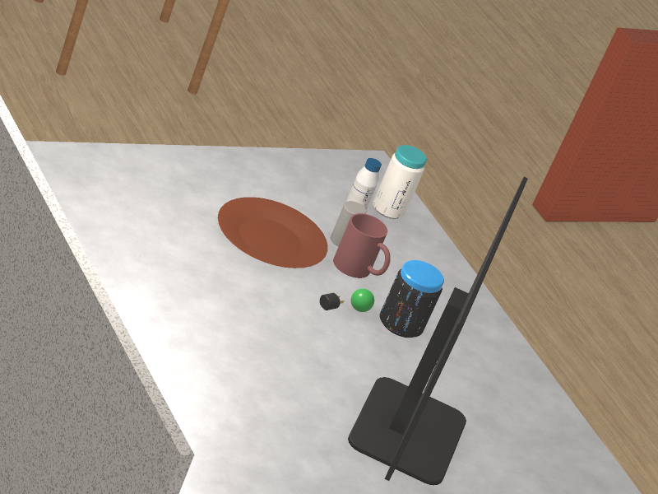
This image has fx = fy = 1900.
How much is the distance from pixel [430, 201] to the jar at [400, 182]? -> 5.2 ft
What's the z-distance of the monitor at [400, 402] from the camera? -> 10.6 ft
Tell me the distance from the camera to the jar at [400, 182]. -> 12.1 ft
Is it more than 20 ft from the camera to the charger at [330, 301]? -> nope
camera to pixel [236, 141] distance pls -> 16.9 ft
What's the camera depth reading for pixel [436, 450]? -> 10.4 ft
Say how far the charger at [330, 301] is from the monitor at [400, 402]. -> 0.8 ft
